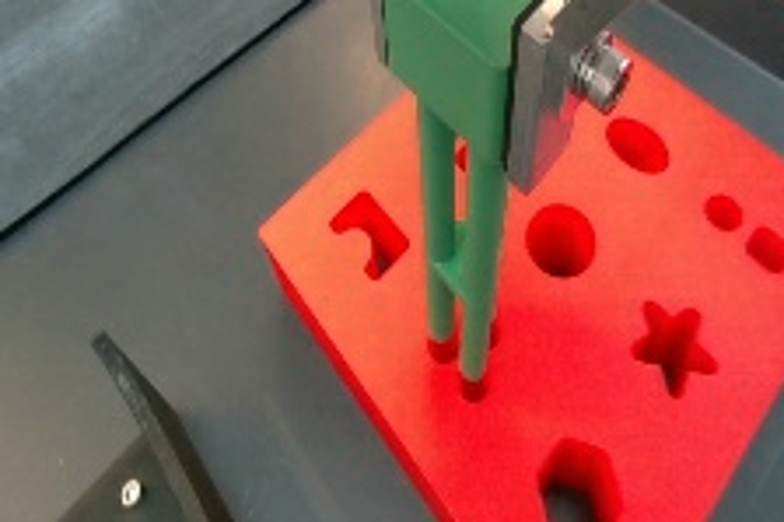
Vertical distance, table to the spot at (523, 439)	4.9 cm
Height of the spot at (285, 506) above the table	0.0 cm
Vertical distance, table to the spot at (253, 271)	0.0 cm
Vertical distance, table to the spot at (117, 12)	4.6 cm
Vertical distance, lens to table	28.8 cm
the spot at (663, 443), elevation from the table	4.9 cm
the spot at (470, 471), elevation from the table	4.9 cm
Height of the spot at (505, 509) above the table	4.9 cm
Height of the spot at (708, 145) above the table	4.9 cm
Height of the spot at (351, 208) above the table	4.5 cm
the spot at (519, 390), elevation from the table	5.0 cm
